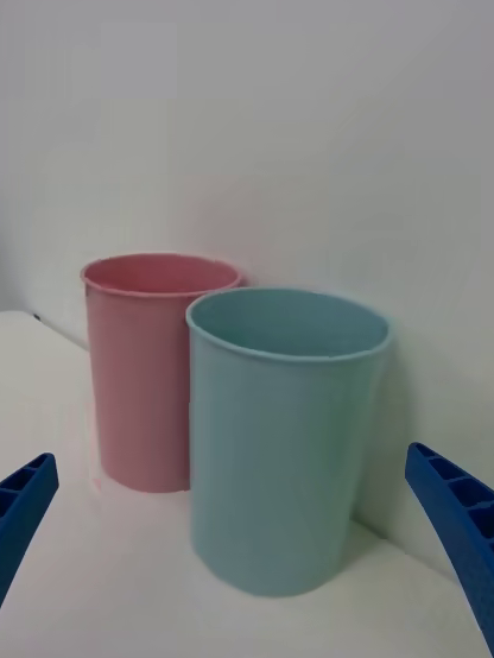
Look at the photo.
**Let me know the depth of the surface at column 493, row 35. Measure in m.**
0.307

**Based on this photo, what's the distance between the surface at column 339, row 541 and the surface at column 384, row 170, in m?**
0.309

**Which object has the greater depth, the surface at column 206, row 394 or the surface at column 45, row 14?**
surface at column 45, row 14

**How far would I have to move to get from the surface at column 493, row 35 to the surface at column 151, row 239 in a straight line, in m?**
0.417

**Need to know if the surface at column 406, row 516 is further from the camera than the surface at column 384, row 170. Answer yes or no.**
Yes.

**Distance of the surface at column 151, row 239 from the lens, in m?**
0.603

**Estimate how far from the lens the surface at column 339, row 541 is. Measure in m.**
0.397

